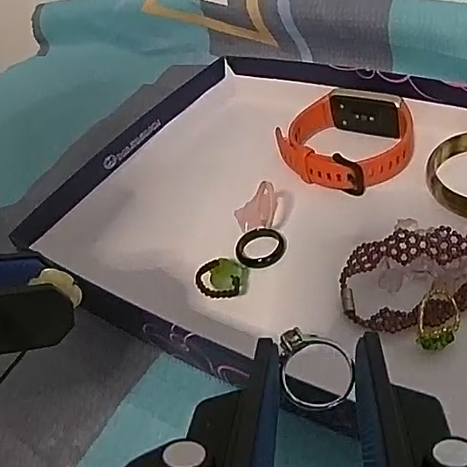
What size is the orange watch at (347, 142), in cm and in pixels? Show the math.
Physical size ≈ 6.8 cm
Edges: (296, 173), (407, 107)
Apparent size = √((407 - 296)² + (173 - 107)²) = 129 px
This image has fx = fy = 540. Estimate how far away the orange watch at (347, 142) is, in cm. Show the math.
Distance from the camera = focal length · physical size / apparent size = 540 · 6.8 / 129 = 28.5 cm
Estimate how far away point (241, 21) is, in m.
0.408
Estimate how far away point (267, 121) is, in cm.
32.2
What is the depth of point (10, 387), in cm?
20.3
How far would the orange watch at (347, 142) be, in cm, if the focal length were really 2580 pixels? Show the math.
Distance from the camera = focal length · physical size / apparent size = 2580 · 6.8 / 129 = 136.0 cm
